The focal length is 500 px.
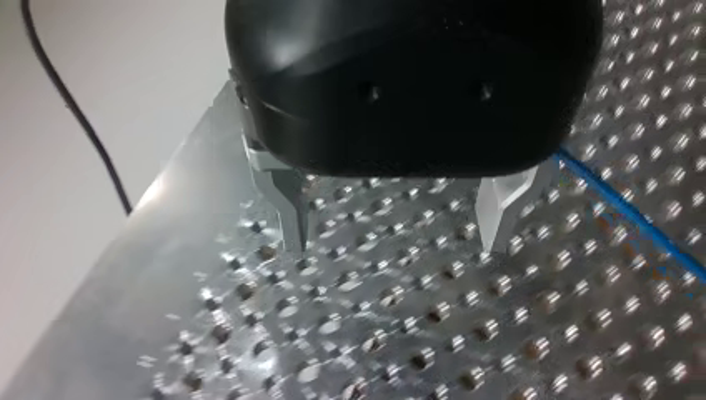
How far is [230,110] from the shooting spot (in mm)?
275

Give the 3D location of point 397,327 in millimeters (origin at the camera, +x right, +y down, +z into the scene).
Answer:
(16, 46, 207)

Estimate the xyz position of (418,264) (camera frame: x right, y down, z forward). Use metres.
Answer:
(0.026, 0.021, 0.221)

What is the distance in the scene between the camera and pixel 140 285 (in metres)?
0.226

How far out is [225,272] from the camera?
8.90 inches

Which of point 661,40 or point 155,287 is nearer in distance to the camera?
point 155,287

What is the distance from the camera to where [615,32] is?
0.927ft

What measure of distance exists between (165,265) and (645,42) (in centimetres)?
27.5

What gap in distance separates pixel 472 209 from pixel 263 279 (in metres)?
0.099

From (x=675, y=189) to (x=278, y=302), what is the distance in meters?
0.185

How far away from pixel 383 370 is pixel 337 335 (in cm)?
2.4

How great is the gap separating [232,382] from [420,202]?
0.113 meters

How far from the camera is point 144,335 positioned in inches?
8.41

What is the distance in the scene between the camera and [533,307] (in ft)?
0.682

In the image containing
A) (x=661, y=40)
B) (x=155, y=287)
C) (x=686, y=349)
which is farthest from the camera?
(x=661, y=40)

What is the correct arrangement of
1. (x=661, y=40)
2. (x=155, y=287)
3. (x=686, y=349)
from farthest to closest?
(x=661, y=40) → (x=155, y=287) → (x=686, y=349)

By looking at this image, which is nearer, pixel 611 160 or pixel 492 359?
pixel 492 359

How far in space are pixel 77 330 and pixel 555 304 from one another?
20.1cm

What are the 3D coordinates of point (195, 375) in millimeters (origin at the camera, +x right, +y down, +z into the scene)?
(-65, 64, 204)

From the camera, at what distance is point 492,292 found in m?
0.212

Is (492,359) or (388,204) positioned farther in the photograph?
(388,204)

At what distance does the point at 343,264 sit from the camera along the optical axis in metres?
0.223

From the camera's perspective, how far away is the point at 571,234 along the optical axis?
22.3 centimetres
